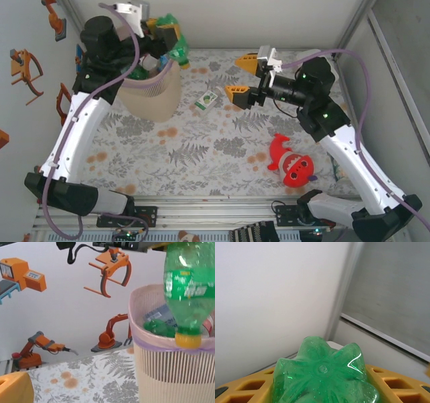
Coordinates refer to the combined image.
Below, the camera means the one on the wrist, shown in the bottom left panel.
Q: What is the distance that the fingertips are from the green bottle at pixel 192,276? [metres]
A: 0.173 meters from the fingertips.
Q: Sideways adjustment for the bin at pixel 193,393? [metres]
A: About 0.118 meters to the right, I think.
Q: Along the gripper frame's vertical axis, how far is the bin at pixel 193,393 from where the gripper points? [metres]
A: You need 0.272 meters down.
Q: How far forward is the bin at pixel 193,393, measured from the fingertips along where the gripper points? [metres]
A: Roughly 0.234 meters ahead of the tips.
